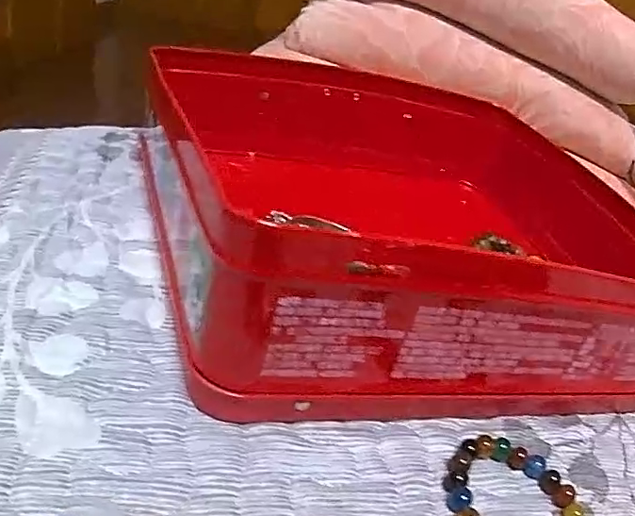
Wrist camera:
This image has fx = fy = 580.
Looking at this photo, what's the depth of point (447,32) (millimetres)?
~885 millimeters.
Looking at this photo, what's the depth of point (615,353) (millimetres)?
~214 millimeters.
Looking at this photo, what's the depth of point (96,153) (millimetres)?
~322 millimeters.
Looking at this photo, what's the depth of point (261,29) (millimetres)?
~3551 millimeters.
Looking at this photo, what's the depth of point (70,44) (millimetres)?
~2349 millimeters.
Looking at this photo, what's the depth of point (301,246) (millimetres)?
~144 millimeters.
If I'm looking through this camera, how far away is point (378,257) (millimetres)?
~152 millimeters.
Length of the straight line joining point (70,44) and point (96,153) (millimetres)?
~2414 millimeters.
